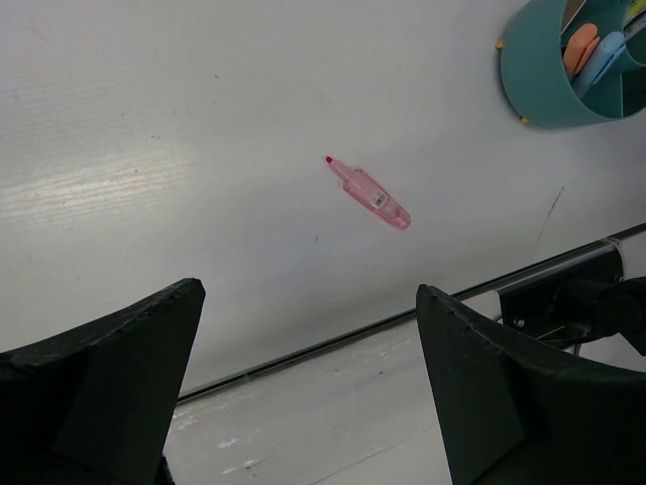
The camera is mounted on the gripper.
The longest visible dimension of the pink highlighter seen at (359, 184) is 115 mm.
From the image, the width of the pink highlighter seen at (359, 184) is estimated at 26 mm.
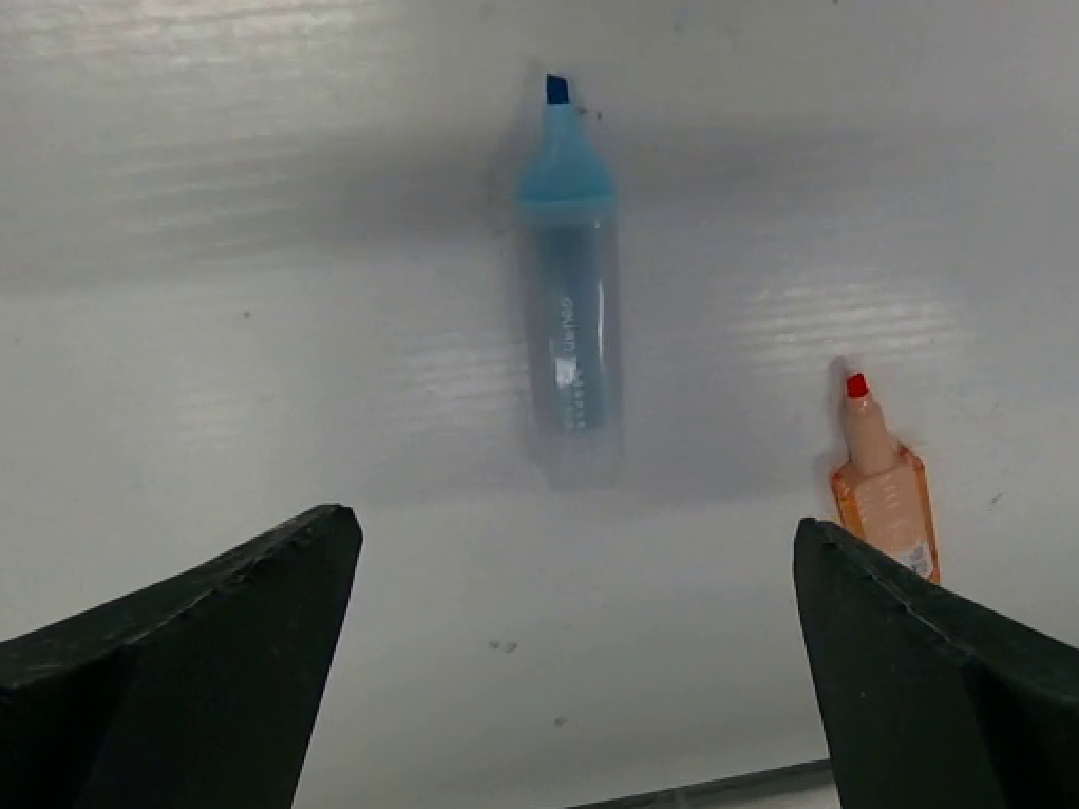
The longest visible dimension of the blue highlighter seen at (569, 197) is 107 mm.
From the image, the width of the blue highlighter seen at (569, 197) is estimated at 23 mm.
